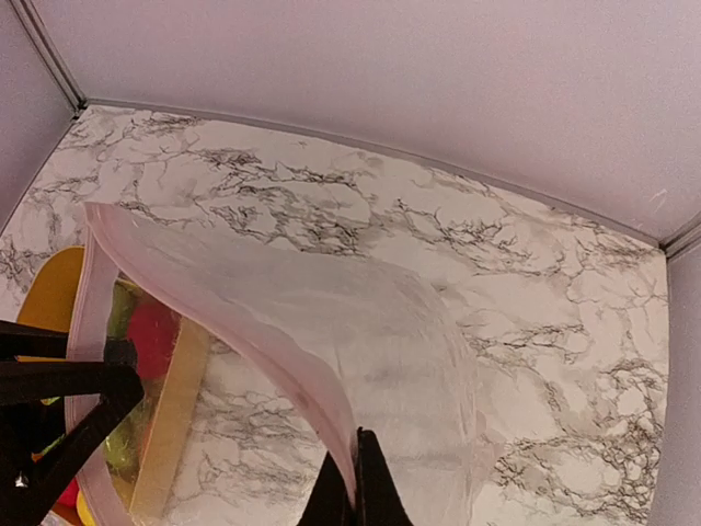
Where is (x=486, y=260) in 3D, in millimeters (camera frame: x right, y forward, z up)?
(188, 465, -1)

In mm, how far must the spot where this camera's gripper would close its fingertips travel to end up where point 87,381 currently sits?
92

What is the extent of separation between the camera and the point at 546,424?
0.375 m

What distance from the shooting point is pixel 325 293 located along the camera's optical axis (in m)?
0.446

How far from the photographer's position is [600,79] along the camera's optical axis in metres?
0.329

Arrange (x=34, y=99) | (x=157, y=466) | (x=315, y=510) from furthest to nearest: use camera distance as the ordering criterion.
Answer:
(x=34, y=99) > (x=157, y=466) > (x=315, y=510)

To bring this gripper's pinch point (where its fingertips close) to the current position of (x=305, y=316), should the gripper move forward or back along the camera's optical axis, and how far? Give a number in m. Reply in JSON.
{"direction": "forward", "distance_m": 0.340}

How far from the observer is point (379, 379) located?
1.321ft

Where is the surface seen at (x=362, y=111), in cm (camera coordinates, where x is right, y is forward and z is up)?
(2.9, 50.9, 21.1)

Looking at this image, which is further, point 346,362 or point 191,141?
point 191,141

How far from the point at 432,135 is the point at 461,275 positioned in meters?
0.205

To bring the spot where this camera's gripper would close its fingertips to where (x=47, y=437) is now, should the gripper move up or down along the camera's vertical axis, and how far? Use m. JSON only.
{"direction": "down", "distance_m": 0.028}

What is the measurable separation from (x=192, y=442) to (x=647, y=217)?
72.0 centimetres

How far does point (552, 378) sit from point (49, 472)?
48.0 centimetres

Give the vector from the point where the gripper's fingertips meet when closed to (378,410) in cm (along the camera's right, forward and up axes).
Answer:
(3.9, 29.4, -11.2)

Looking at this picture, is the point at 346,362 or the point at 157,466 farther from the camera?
the point at 346,362

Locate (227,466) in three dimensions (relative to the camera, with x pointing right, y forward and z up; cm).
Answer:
(-12.5, 35.8, -22.6)

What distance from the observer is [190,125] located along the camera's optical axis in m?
0.566

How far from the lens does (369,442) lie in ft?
0.278

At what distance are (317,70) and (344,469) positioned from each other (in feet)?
1.623

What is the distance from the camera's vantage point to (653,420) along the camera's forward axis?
0.366 m

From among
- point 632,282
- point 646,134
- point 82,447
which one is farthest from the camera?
point 632,282

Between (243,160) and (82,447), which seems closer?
(82,447)

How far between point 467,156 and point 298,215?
25.9 centimetres

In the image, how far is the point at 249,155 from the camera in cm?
53.6

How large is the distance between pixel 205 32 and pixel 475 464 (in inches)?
25.73

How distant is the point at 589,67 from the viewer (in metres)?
0.323
